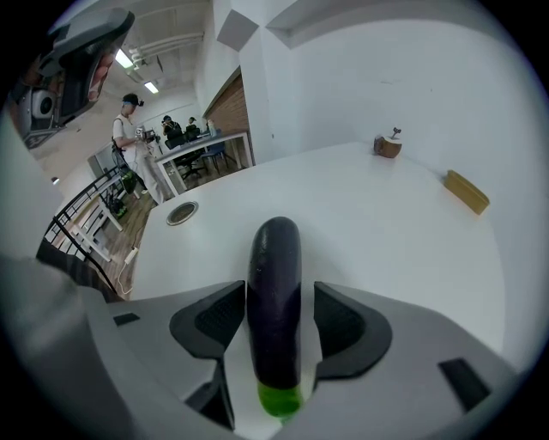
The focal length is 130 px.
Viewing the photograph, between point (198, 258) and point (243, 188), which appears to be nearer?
point (198, 258)

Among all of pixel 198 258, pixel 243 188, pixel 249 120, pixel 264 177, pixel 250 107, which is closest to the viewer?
pixel 198 258

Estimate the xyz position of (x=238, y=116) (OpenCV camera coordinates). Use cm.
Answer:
(-61.0, -164.9, 172.2)

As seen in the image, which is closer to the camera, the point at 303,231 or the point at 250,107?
the point at 303,231

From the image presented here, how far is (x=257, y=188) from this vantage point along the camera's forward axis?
0.253 m

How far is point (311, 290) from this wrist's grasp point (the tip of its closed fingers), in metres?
0.045

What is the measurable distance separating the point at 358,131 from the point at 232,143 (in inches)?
103.85

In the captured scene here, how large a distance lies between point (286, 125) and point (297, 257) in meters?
0.981

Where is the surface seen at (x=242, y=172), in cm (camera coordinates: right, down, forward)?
(-8.8, -12.2, 32.3)

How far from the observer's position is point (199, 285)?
0.392ft

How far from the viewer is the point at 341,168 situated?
0.293 meters

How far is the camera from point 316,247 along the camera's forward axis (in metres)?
0.144

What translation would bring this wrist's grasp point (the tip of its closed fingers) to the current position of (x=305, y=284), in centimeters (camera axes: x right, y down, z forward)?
(3.6, 1.1, 0.8)

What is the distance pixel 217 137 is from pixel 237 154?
3.697 feet

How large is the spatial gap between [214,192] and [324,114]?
76.0cm

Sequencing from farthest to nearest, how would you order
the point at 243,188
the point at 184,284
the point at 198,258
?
the point at 243,188 → the point at 198,258 → the point at 184,284

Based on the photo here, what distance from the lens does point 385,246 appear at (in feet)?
0.429

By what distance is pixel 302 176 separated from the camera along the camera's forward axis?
10.79 inches

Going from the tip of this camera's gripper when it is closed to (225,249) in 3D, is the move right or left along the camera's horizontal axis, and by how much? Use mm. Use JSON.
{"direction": "left", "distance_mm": 57}

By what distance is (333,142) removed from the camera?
0.648 metres

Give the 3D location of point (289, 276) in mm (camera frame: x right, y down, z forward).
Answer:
(11, 46, 98)

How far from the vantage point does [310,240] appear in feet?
0.501

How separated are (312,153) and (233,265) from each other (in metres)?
0.408

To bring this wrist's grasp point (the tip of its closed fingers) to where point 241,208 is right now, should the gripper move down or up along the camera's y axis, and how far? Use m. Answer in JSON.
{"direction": "up", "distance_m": 0.070}

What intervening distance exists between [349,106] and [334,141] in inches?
8.20

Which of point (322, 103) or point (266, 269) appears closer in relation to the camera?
point (266, 269)

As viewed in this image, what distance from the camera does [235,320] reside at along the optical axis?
88 millimetres
